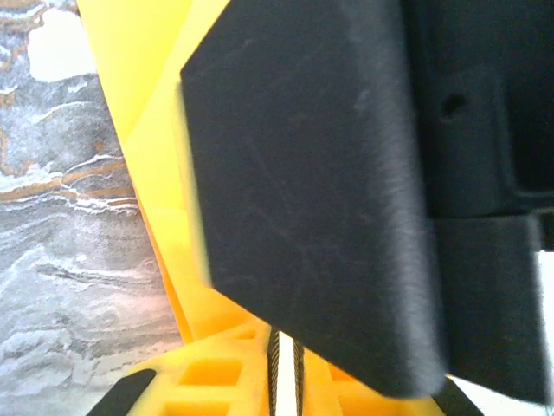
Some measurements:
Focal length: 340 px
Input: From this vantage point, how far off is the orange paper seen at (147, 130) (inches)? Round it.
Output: Depth: 4 in.
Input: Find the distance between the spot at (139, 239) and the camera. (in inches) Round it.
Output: 4 in from the camera.
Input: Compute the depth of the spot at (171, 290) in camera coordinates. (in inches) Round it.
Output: The spot at (171, 290) sits about 4 in away.
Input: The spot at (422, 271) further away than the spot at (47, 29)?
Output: no
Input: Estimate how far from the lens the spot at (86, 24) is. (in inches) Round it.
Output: Somewhere near 3 in.
